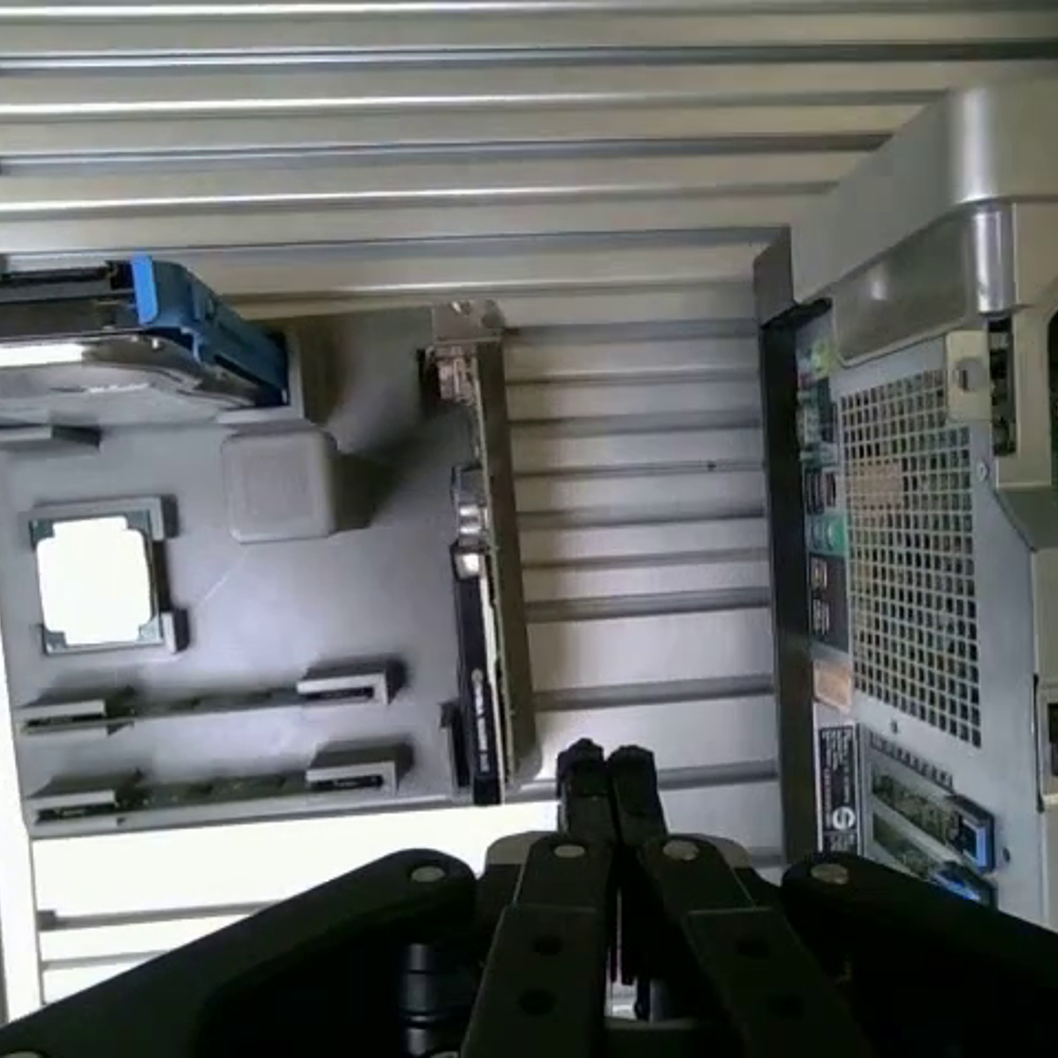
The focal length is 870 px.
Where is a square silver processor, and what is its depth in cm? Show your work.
Location: (95, 549)
Endpoints: (98, 502), (112, 647)
Size in pixels = √((112 − 98)² + (647 − 502)²) = 146 px
True size ≈ 5.8 cm
Distance from the camera = focal length × true size ÷ size in pixels = 870 × 5.8 ÷ 146 = 34.6 cm
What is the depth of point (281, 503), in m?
0.23
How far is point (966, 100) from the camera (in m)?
0.22
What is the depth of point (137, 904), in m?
0.37
